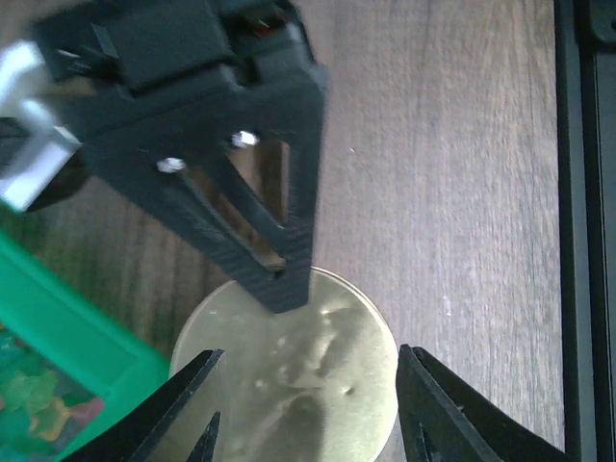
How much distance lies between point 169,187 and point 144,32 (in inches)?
1.53

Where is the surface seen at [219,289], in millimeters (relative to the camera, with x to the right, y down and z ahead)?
(-35, 21, 142)

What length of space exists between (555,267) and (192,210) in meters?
0.20

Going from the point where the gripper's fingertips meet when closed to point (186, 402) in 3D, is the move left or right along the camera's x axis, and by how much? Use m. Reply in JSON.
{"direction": "left", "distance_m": 0.023}

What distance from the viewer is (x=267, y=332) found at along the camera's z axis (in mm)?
140

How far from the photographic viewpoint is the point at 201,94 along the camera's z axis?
9.2 cm

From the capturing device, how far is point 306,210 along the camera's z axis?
0.12 meters

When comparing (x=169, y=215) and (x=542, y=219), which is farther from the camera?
(x=542, y=219)

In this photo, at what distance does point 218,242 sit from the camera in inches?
4.63

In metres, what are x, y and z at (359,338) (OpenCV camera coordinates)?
(0.017, 0.038, 0.139)

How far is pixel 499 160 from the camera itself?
21.9 cm

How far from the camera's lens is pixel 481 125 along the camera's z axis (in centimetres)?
22.2

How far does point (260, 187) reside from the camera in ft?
0.70

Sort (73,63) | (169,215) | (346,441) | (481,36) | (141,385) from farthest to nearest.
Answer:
(481,36), (141,385), (346,441), (169,215), (73,63)

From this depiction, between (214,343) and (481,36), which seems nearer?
(214,343)

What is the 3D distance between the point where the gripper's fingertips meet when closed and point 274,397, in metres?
0.05

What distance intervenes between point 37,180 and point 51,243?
86 mm

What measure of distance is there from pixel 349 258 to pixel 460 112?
110 mm

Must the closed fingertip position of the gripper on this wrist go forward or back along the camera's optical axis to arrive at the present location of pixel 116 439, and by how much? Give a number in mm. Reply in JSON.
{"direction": "back", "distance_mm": 40}

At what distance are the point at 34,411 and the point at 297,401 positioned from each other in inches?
5.73

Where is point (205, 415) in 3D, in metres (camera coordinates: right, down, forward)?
(-0.022, 0.037, 0.077)

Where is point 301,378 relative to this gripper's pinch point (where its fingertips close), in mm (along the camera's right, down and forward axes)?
(-4, 18, 42)

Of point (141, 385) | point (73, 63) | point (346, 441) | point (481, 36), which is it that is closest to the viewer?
point (73, 63)

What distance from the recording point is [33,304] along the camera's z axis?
16.2cm

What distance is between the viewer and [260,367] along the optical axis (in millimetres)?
138

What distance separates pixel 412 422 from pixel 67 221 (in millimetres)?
205
